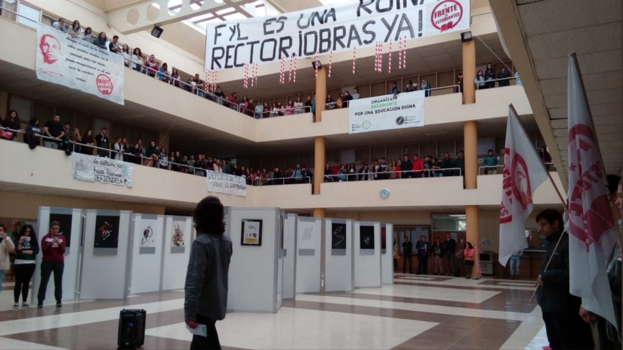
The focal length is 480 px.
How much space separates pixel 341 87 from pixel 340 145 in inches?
160

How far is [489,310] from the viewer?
11359 mm

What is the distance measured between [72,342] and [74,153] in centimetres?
1210

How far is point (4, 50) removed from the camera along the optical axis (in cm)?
1591

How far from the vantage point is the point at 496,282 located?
19.9m

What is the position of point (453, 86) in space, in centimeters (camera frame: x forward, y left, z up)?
(2325, -685, 431)

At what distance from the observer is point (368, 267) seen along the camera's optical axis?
53.3 ft

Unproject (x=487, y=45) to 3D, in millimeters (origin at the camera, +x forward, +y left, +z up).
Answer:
(24297, -8914, 6580)

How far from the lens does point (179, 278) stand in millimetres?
14688

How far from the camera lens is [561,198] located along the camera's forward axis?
16.3ft

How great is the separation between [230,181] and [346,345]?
18.7 meters

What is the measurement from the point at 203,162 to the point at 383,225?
11.5 meters

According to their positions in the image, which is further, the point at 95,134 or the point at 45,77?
the point at 95,134

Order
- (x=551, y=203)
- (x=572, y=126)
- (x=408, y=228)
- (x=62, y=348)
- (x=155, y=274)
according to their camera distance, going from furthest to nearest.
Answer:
1. (x=408, y=228)
2. (x=551, y=203)
3. (x=155, y=274)
4. (x=62, y=348)
5. (x=572, y=126)

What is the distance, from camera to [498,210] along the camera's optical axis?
24.3 metres

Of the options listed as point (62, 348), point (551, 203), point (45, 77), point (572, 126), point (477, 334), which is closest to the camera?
point (572, 126)

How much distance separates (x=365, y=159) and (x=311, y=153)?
12.6ft

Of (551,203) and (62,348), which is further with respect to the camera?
(551,203)

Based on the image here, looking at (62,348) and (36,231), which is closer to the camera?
(62,348)

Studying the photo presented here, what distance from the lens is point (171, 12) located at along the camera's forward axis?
829 inches

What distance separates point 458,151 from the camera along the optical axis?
1069 inches

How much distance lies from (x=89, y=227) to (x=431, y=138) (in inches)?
776

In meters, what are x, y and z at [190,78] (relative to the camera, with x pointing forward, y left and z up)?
(27.25, 6.89, 5.51)
